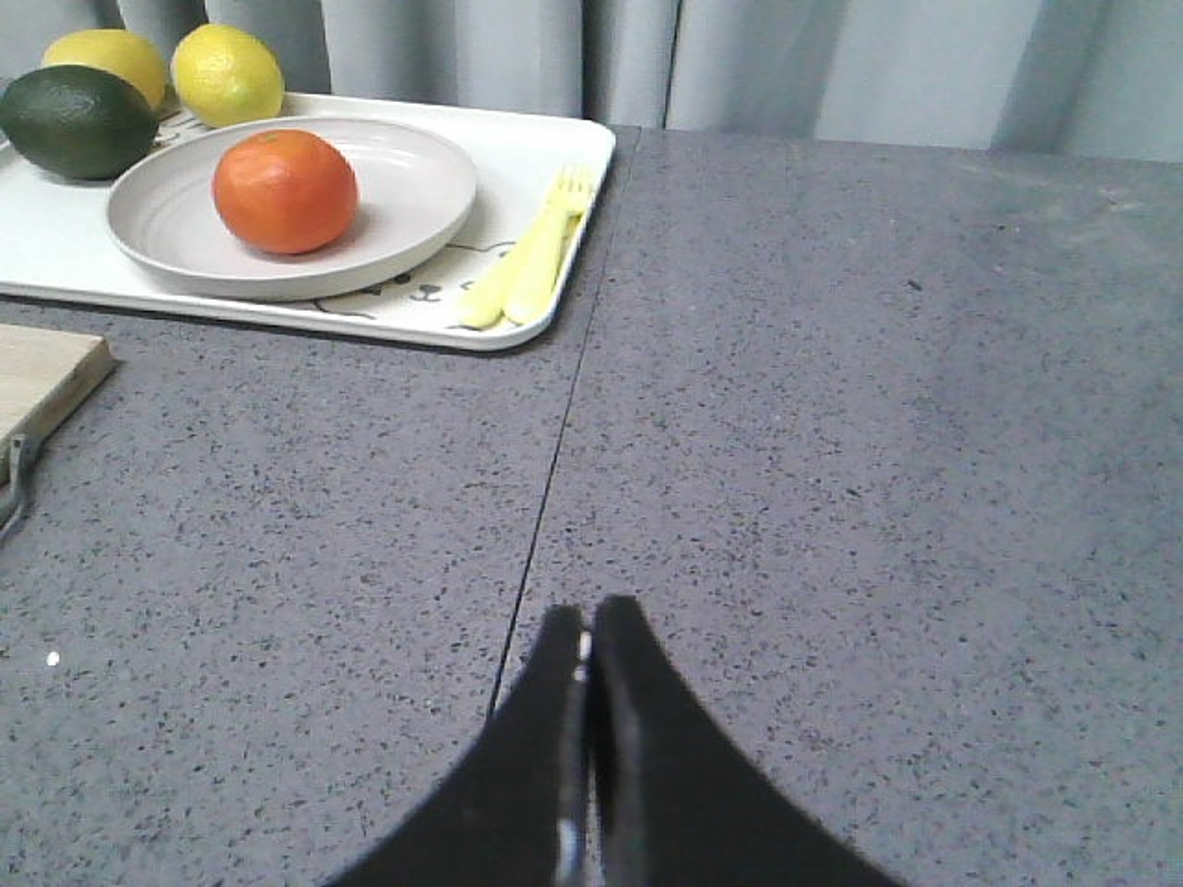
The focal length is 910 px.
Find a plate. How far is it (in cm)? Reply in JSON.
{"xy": [416, 180], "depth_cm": 57.5}
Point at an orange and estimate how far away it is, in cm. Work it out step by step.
Location: (285, 185)
Opposite edges: (213, 192), (357, 192)
Size in pixels = 357 - 213 = 144 px
Actual size ≈ 7.2 cm
Depth = focal length · actual size / size in pixels = 910 · 7.2 / 144 = 45.5 cm
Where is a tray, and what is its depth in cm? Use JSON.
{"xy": [60, 254], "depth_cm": 50.2}
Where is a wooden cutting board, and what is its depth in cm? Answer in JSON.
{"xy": [50, 368], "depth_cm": 40.0}
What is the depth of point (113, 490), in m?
0.365
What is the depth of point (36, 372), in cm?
39.8
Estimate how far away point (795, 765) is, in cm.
27.9
